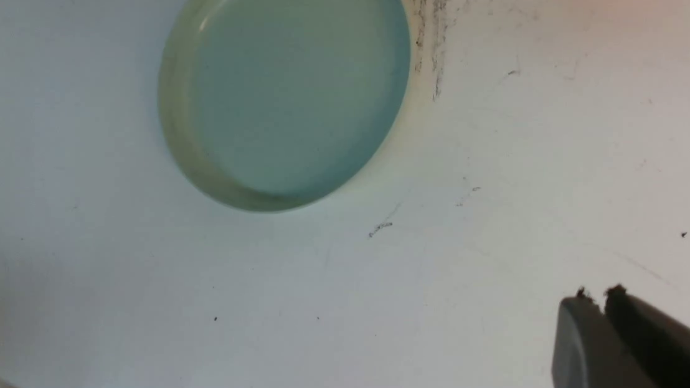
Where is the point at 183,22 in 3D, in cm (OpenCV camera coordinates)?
(-11.9, -12.6, 42.7)

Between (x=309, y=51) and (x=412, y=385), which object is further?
(x=309, y=51)

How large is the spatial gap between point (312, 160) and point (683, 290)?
225 millimetres

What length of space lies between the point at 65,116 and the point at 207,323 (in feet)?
0.70

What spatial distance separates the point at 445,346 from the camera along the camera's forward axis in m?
0.32

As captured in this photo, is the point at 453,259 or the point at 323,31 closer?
the point at 453,259

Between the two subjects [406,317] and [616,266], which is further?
[406,317]

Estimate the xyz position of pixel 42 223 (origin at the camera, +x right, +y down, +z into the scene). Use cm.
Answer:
(-24.1, 2.4, 46.6)

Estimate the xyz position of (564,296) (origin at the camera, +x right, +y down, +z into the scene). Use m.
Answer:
(0.119, 0.055, 0.300)

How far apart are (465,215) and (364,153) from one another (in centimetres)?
7.4

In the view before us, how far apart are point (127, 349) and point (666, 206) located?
0.36 metres

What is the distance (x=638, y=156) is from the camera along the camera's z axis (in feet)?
0.97

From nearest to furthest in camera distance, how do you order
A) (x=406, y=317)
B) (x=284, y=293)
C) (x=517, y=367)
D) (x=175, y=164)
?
(x=517, y=367) → (x=406, y=317) → (x=284, y=293) → (x=175, y=164)

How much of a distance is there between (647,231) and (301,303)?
0.21 m

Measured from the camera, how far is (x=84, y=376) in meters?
0.43

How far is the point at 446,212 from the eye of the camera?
1.093ft

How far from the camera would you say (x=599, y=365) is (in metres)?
0.08

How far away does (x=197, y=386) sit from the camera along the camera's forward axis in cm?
38.8

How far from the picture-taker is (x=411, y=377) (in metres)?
0.33

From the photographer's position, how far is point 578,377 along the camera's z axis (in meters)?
0.08

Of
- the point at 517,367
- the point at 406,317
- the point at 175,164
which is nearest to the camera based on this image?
the point at 517,367

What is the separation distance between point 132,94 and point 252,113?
0.11 meters

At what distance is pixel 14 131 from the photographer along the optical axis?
0.49m
